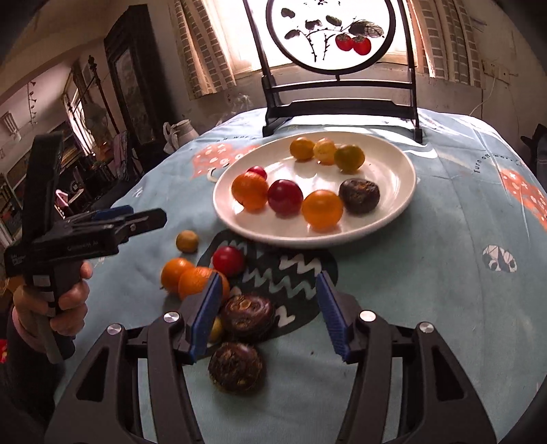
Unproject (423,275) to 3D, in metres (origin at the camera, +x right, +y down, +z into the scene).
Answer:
(0.129, 0.045, 0.140)

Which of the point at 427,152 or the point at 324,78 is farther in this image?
the point at 324,78

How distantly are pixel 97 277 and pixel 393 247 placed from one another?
15.76 inches

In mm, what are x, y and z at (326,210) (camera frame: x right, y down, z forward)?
(49, -11, 184)

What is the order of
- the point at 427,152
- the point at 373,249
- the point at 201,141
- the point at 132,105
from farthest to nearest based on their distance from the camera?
the point at 132,105, the point at 201,141, the point at 427,152, the point at 373,249

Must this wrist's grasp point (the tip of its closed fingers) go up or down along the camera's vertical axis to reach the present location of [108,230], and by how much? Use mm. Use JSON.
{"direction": "up", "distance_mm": 32}

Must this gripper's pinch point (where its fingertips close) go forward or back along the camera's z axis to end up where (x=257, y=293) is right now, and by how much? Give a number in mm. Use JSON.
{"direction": "forward", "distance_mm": 52}

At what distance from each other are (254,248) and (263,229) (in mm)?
29

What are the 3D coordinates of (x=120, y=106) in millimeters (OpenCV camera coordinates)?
(-1365, -1055, 1310)

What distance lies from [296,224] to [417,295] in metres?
0.139

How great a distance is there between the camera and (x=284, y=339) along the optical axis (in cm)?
14.2

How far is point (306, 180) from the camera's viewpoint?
0.281 metres

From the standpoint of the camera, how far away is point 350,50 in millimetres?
302

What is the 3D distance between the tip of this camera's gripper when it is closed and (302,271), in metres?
0.056

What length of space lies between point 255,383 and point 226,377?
0.077 ft

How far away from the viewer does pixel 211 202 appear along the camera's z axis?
0.299 meters

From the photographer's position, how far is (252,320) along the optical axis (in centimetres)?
13.9

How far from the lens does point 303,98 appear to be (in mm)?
988

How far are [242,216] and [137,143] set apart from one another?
1860 mm

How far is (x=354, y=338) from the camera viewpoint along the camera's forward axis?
6.7 cm

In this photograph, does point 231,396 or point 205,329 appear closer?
point 205,329

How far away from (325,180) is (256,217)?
106mm

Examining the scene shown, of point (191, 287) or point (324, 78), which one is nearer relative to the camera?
point (191, 287)

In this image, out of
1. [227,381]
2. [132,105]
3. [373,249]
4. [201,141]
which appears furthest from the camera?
[132,105]

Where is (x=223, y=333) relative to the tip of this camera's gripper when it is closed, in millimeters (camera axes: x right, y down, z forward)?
(-38, 51, 16)

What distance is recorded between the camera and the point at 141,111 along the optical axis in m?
1.256

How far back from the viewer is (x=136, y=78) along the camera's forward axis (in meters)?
1.044
